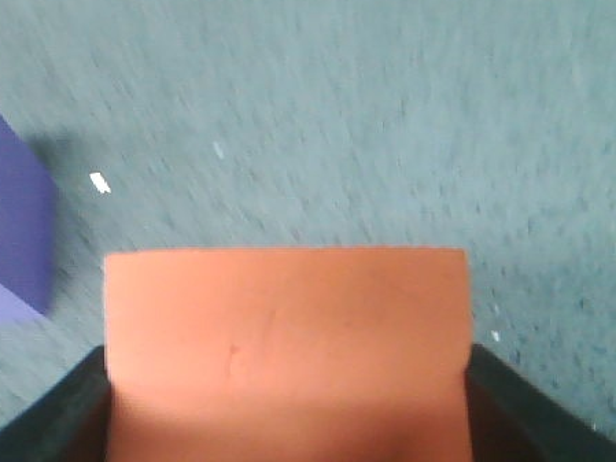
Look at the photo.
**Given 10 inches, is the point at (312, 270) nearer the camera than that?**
Yep

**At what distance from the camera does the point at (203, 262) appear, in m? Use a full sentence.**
The distance between the lens and the point at (203, 262) is 0.103 meters.

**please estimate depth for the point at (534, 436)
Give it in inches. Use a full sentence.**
Measured from the camera, the point at (534, 436) is 3.3 inches away.

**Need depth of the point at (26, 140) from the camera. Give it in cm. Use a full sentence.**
Measured from the camera, the point at (26, 140) is 29.0 centimeters away.

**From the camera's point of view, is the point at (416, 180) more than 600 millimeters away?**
Nope

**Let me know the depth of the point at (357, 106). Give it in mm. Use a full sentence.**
The camera sees the point at (357, 106) at a depth of 295 millimeters.

